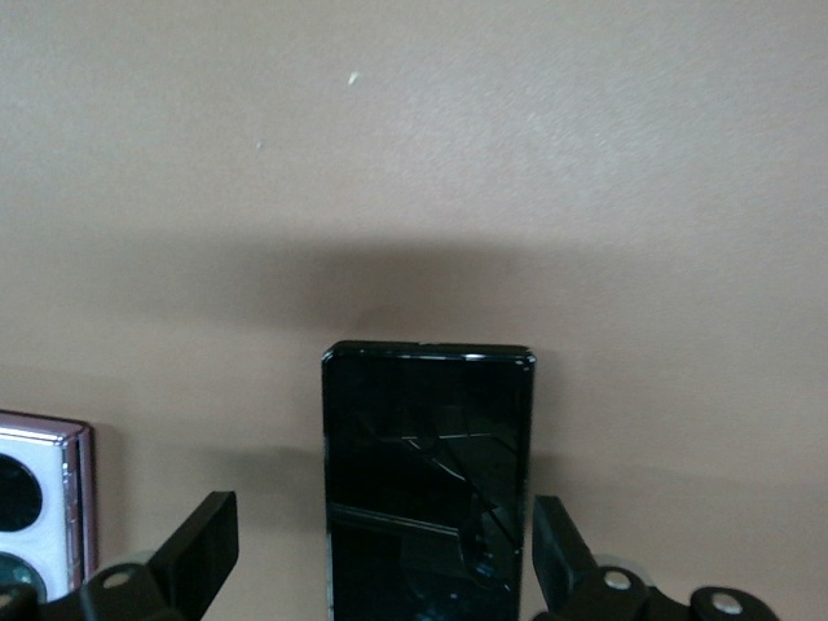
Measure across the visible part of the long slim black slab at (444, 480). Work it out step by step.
True size ≈ 6.9 cm
Edges: (325, 480), (527, 480)
Size in pixels = 527 - 325 = 202 px
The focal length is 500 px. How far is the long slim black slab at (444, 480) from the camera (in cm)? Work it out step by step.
Depth = focal length * true size / size in pixels = 500 * 6.9 / 202 = 17.1 cm
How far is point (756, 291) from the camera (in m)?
0.16
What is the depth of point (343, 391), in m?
0.17
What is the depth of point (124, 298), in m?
0.17
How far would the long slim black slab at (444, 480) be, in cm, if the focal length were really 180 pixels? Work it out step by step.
Depth = focal length * true size / size in pixels = 180 * 6.9 / 202 = 6.1 cm
